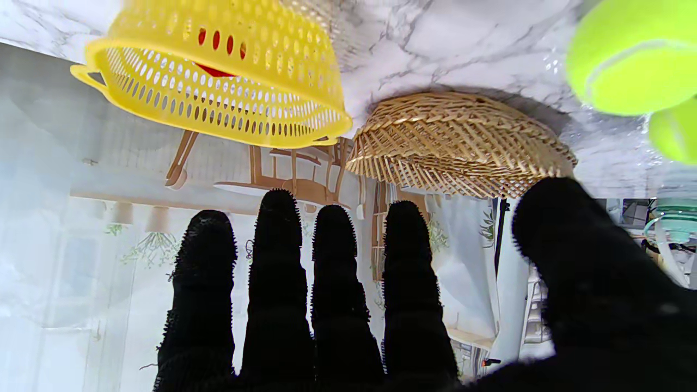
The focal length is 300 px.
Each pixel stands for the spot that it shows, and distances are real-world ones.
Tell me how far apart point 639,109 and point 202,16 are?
0.750 ft

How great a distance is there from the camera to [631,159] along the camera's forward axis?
0.435 meters

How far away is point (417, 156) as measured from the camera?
1.564ft

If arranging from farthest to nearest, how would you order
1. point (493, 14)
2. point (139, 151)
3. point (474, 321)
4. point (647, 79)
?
point (474, 321), point (139, 151), point (493, 14), point (647, 79)

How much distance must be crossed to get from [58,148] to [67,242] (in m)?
0.158

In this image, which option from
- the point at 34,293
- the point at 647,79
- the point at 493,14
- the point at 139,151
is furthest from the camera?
the point at 139,151

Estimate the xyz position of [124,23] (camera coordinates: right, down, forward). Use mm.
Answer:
(-102, -83, 138)

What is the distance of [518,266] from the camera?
1551 millimetres

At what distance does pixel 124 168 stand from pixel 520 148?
2.056 ft

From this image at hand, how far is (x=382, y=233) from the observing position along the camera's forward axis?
3.445ft

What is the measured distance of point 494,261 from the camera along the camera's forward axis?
1.392 m

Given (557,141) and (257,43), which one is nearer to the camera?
(257,43)

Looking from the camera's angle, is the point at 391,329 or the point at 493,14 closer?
the point at 391,329

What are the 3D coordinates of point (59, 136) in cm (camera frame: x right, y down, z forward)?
(-47.4, -10.6, 49.3)

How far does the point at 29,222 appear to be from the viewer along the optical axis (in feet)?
1.506

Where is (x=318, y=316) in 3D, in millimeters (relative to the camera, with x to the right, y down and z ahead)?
(-7, 40, 101)

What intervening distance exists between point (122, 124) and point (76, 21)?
357 millimetres

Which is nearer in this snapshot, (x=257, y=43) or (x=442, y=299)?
(x=257, y=43)

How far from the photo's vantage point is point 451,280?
3.867 ft

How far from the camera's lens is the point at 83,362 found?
0.478 meters

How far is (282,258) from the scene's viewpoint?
0.103m

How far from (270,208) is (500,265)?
154.7 cm

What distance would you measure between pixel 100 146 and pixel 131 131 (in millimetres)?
58
